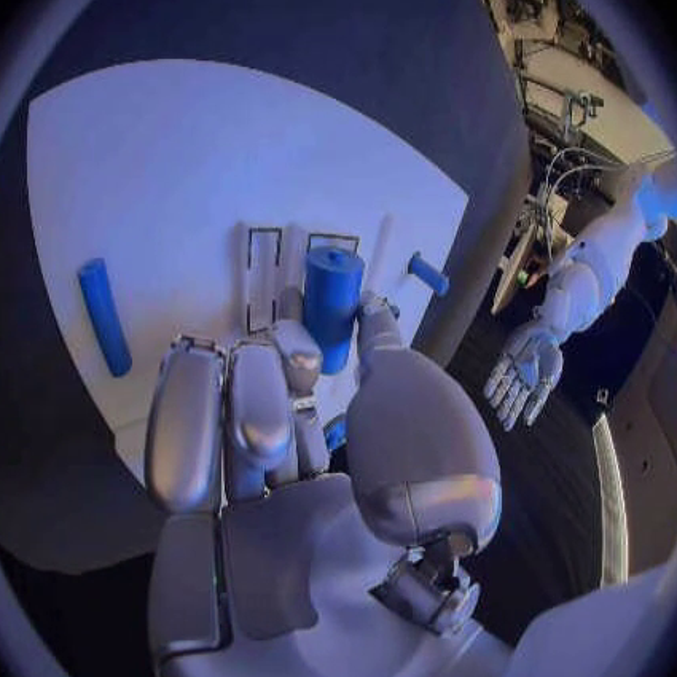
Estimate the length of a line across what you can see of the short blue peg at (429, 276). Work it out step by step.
Physical span ≈ 4.2 cm
Edge pixels: (410, 260), (447, 292)
Span in the image = √((447 - 410)² + (292 - 260)²) = 49 px
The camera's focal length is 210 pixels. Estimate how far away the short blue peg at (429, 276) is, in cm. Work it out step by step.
Depth = focal length × physical span / span in the image = 210 × 4.2 / 49 = 18.0 cm
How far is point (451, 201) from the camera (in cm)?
18.2
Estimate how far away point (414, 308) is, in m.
0.25
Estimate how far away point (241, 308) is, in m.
0.12
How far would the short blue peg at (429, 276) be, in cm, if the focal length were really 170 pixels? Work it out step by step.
Depth = focal length × physical span / span in the image = 170 × 4.2 / 49 = 14.6 cm
